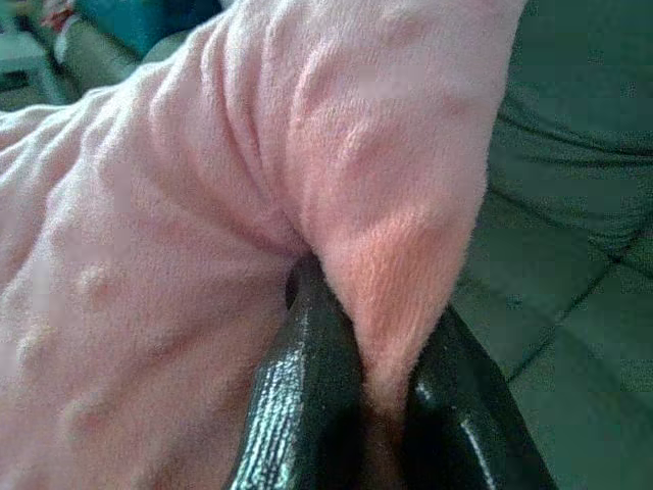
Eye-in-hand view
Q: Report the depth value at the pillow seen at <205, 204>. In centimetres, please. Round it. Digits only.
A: 10
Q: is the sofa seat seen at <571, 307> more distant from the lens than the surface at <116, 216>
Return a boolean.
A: true
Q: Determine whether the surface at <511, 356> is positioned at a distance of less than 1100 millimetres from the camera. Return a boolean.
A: true
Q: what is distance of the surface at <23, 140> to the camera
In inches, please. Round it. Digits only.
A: 6
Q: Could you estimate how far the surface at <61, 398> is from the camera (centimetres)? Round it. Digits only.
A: 9
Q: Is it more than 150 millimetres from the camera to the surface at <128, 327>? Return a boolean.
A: false
